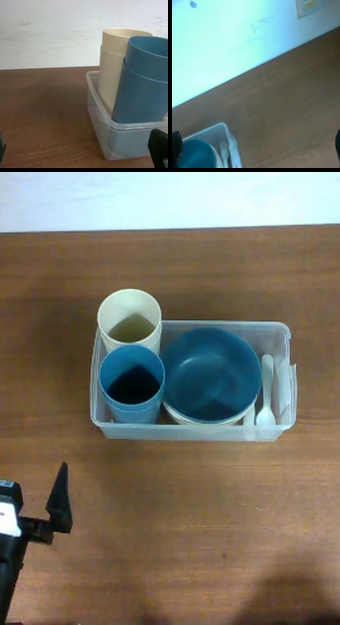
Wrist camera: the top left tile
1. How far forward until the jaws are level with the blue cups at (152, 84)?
3.7 in from the fingertips.
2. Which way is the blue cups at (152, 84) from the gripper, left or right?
Looks like right.
